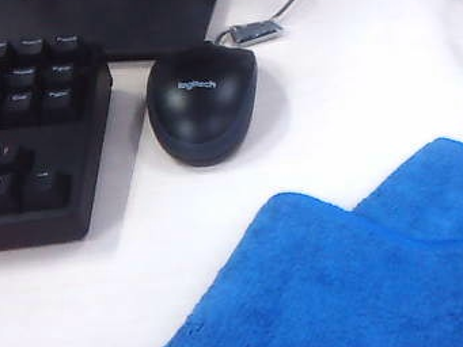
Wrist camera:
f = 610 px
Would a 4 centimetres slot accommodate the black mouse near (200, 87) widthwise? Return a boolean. False
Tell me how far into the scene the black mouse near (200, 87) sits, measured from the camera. 32.9 centimetres
